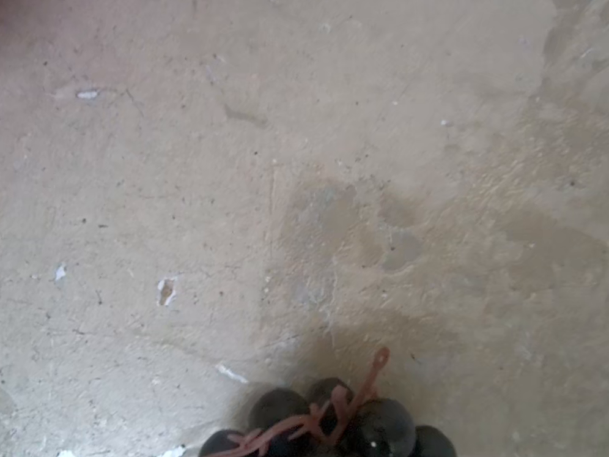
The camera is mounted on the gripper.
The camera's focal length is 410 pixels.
1. How far apart, point to point, are the spot at pixel (538, 449) and the thin pinkish stem at (302, 424)? Round it.
about 9 cm
2. the depth at the spot at pixel (509, 321)? Round it.
about 14 cm
3. Tell me how far it is between the spot at pixel (544, 45) and the spot at pixel (403, 85). Round it.
about 5 cm
4. Identify whichever of the thin pinkish stem at (302, 424) and the spot at pixel (128, 284) lies farther from the camera.
the spot at pixel (128, 284)
5. Judge whether the spot at pixel (544, 45) lies more than 25 cm away from the camera. Return a boolean.
false
6. how far away is the spot at pixel (538, 449) from the camera in this shot
Round it.
about 13 cm
